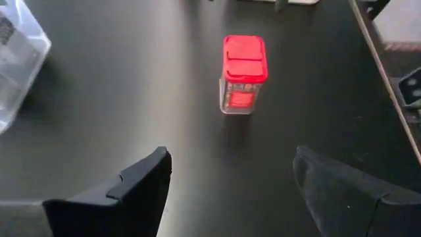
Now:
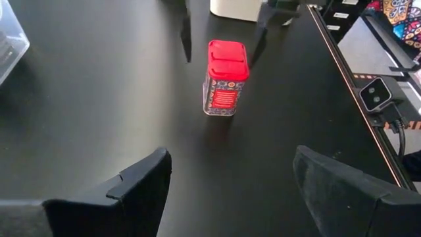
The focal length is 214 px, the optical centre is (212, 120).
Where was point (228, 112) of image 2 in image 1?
[246, 111]
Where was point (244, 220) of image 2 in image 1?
[259, 224]
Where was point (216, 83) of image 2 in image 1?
[232, 85]
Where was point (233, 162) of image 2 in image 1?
[249, 164]
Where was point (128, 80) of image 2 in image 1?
[145, 77]
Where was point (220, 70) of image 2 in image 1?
[235, 72]
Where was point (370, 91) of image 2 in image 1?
[410, 82]
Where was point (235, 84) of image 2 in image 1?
[252, 86]
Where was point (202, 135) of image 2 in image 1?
[219, 135]
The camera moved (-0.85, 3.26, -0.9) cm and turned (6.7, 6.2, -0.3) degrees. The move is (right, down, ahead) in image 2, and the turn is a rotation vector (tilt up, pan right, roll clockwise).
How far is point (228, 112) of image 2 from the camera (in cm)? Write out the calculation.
Match in image 1: (246, 111)
Lens distortion: small
Without the rotation = (246, 111) rotated by (-6.7, -6.2, 0.3) degrees = (223, 136)
Shift in y = 136 - 112 = 24 px
Pixels from centre = 136 - 120 = 16 px
Depth = (focal length × move down - pixels from centre × move ahead) / shift = (214 × 3.26 - 16 × (-0.9)) / 24 = (697.64 - (-14.4)) / 24 = 712.04 / 24 = 29.7 cm
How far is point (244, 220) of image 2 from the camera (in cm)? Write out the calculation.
Match in image 1: (259, 224)
Lens distortion: small
Without the rotation = (259, 224) rotated by (-6.7, -6.2, 0.3) degrees = (237, 255)
Shift in y = 255 - 220 = 35 px
Pixels from centre = 255 - 120 = 135 px
Depth = (focal length × move down - pixels from centre × move ahead) / shift = (214 × 3.26 - 135 × (-0.9)) / 35 = (697.64 - (-121.5)) / 35 = 819.14 / 35 = 23.4 cm
